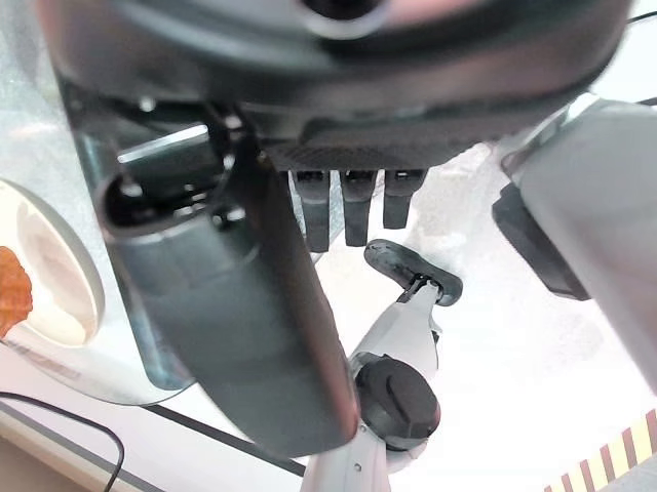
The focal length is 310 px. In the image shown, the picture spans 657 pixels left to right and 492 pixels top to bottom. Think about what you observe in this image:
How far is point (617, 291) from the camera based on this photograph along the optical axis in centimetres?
15.0

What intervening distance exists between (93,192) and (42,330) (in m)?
0.224

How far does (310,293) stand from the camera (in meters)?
0.071

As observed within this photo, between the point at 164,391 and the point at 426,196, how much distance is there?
20.62 inches

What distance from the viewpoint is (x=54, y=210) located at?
11.60 inches

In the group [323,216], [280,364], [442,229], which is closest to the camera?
[280,364]

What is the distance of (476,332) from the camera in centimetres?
66.9

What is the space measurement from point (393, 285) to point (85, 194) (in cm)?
57.2

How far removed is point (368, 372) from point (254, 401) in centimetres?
28.0

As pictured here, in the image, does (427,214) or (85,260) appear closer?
(85,260)

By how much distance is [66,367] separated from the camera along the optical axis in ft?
1.378

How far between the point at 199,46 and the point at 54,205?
36.0cm

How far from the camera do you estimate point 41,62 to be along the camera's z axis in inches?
10.14

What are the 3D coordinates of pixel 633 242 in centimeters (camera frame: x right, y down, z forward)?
(14.4, -0.6, 14.7)

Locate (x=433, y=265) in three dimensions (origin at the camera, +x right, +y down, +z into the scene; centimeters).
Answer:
(21.9, 2.3, 64.6)

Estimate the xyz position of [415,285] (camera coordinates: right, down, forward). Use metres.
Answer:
(0.173, 0.061, 0.620)

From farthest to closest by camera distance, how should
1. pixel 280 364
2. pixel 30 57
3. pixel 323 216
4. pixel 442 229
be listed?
pixel 442 229 → pixel 30 57 → pixel 323 216 → pixel 280 364

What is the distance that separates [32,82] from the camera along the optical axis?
26.6 cm

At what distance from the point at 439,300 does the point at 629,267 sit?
512 millimetres

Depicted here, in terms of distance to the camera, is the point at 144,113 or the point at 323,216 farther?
the point at 323,216

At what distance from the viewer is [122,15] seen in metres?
0.037

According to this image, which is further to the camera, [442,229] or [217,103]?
[442,229]

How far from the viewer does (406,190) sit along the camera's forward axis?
14.1 cm
